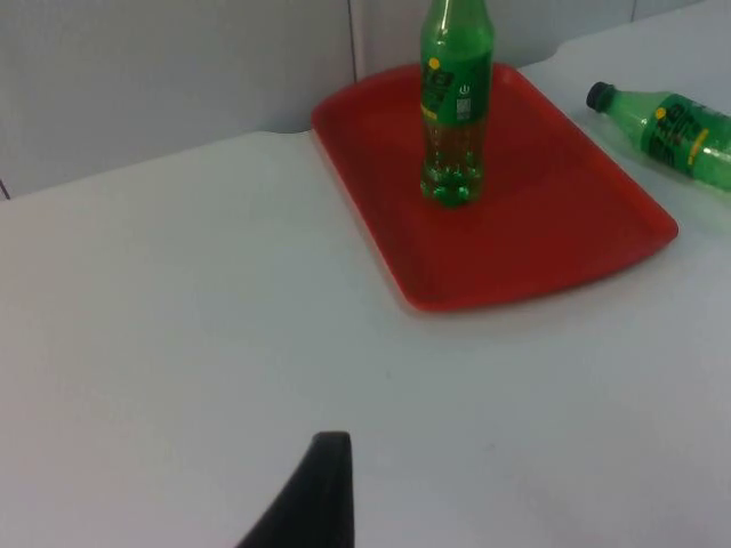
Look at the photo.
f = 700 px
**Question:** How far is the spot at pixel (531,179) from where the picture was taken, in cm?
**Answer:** ~70.2 cm

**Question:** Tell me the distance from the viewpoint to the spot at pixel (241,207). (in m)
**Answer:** ~0.699 m

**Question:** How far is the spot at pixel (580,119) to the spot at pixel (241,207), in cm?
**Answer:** ~38.7 cm

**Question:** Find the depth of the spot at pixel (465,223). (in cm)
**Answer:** ~66.0 cm

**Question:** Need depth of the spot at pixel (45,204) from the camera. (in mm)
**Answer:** ~716 mm

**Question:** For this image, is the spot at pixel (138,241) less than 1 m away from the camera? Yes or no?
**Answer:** Yes

